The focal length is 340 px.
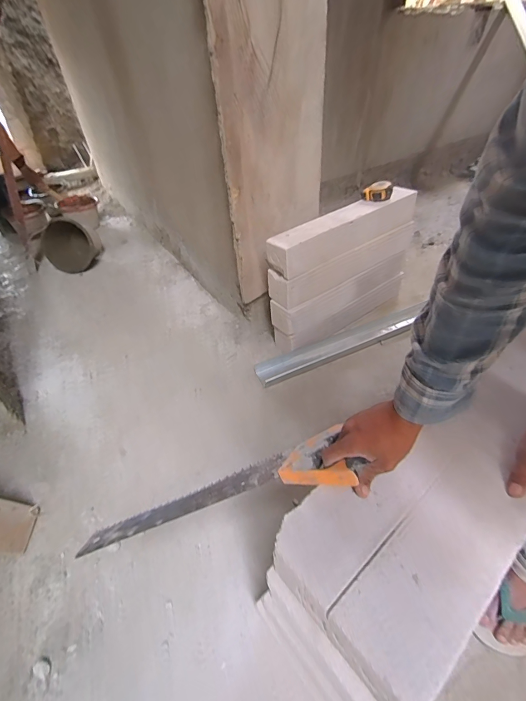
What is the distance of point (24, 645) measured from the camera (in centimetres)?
64.7

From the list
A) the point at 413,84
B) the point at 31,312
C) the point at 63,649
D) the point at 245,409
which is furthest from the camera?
the point at 413,84

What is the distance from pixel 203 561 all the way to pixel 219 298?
3.217ft

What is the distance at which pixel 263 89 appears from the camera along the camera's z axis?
0.842 meters

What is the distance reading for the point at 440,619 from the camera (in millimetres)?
328

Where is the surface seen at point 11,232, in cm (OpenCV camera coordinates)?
(-155.0, -72.8, 206.9)

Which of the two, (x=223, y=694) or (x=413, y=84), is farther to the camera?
(x=413, y=84)

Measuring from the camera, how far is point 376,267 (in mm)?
1243

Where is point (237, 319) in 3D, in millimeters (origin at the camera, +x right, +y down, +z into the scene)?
(-102, -124, 1359)

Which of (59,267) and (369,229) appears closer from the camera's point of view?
(369,229)

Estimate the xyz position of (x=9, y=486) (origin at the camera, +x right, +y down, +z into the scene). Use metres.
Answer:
(-0.663, 0.354, 0.879)

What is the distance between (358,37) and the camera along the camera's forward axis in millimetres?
1801

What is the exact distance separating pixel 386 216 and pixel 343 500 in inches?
39.06

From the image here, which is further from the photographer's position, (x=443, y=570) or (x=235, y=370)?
(x=235, y=370)

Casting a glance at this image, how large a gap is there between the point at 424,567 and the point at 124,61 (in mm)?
1804

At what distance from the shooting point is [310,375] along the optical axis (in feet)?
3.673

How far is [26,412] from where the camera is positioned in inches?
42.17

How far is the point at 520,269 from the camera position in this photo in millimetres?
244

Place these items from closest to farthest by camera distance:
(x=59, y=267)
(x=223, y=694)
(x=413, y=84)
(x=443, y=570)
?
(x=443, y=570) < (x=223, y=694) < (x=59, y=267) < (x=413, y=84)

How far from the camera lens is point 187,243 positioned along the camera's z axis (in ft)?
4.809

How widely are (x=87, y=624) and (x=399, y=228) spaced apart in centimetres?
138.9

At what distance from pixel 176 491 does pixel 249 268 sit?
0.704 m

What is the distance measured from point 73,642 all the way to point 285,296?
93.4cm
